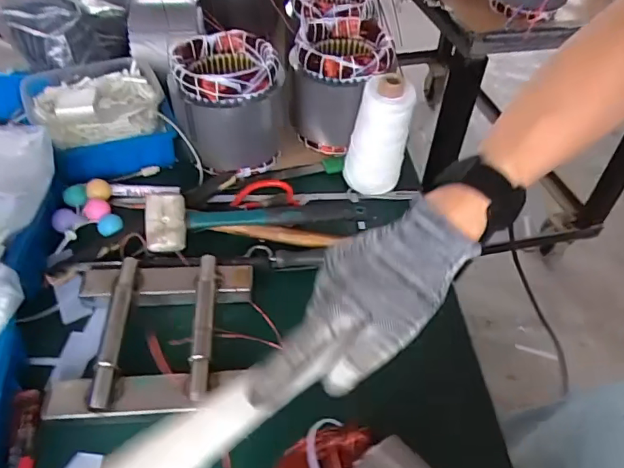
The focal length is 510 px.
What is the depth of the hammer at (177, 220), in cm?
63.9
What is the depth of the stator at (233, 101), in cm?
71.6
